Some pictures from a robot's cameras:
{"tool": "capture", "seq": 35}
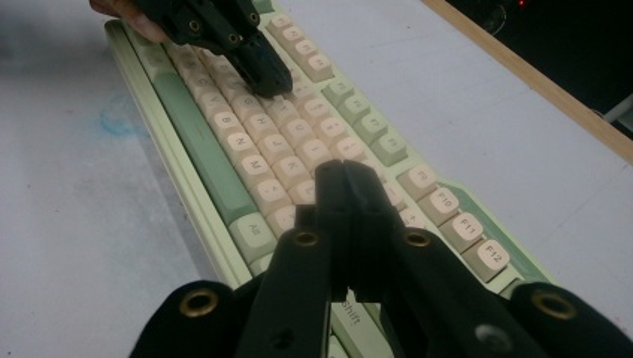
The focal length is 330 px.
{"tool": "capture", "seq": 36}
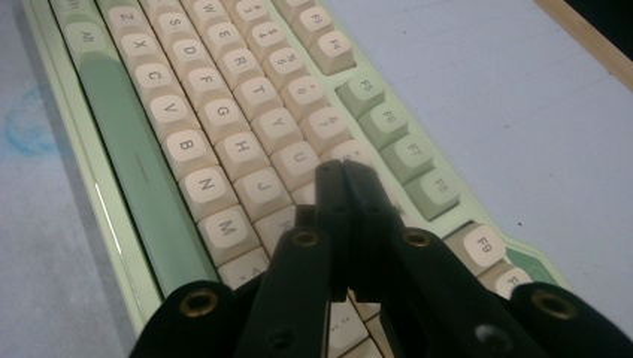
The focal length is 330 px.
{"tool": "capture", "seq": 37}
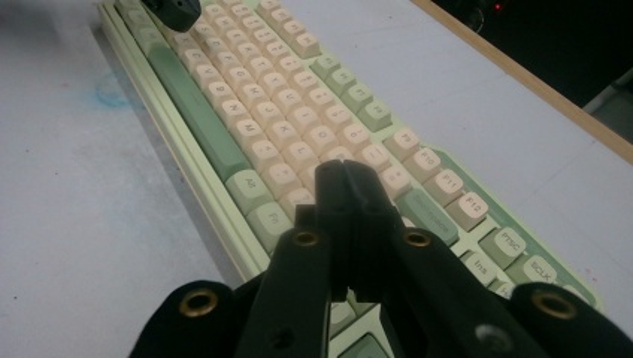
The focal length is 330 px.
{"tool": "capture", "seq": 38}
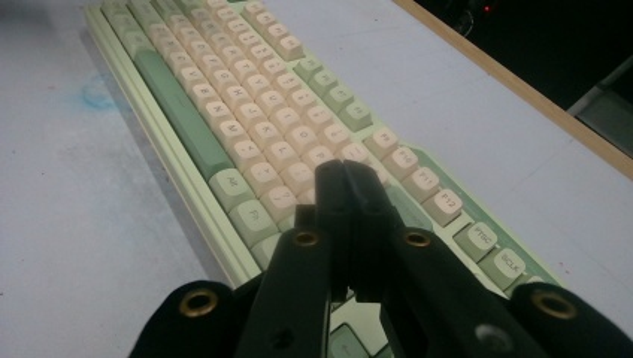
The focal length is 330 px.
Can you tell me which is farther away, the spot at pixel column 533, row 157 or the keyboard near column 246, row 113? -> spot at pixel column 533, row 157
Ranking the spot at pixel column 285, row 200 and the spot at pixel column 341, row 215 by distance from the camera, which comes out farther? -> spot at pixel column 285, row 200
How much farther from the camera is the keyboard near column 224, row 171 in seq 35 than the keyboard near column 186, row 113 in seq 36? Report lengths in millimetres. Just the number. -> 44
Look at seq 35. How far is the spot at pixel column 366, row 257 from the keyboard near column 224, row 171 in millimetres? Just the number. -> 117
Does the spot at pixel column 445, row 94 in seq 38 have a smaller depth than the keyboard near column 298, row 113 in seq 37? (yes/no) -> No
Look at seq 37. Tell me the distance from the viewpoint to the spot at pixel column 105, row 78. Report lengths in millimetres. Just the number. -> 230
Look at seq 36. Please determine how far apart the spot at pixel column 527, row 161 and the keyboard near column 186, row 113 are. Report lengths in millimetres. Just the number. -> 206
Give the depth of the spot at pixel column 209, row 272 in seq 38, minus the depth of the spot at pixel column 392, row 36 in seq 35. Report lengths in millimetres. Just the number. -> -197
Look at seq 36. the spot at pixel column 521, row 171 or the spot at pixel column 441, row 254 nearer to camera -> spot at pixel column 441, row 254
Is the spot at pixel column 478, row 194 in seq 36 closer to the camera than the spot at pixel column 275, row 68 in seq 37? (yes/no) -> Yes
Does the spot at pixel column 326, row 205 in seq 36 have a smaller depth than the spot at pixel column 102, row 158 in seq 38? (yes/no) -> Yes
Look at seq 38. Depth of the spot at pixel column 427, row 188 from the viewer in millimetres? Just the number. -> 195
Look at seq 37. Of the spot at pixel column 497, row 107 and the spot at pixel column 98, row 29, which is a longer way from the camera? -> spot at pixel column 497, row 107
